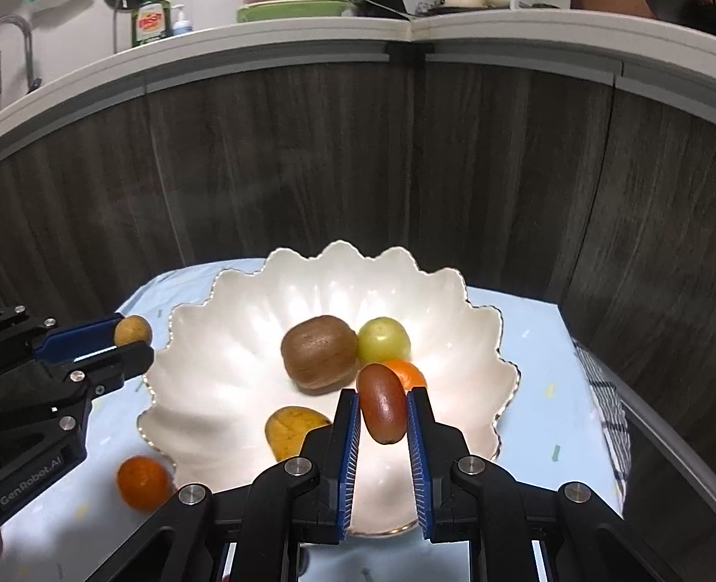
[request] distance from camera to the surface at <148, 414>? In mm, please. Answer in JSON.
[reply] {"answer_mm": 207}
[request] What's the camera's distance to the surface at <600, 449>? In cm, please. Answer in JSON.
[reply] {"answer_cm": 21.3}
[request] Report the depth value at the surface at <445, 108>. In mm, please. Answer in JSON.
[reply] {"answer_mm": 498}
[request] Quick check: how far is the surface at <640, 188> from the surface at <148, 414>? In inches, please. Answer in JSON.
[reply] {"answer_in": 18.4}
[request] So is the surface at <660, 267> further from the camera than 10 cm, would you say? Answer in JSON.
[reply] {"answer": true}
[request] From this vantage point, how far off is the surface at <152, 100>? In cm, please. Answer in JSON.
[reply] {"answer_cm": 39.9}
